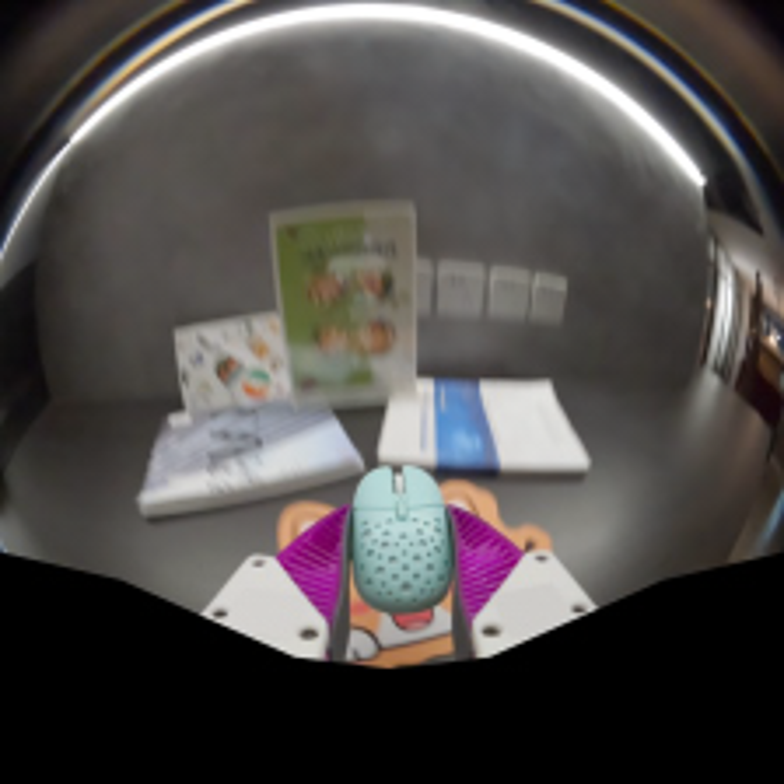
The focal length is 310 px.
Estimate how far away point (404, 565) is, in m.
0.11
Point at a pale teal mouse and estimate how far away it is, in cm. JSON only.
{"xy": [397, 568], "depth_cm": 10.7}
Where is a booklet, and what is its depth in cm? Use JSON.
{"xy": [344, 274], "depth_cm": 42.5}
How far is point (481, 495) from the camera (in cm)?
33.7
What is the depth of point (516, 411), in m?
0.47
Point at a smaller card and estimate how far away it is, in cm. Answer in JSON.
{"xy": [225, 362], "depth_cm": 48.2}
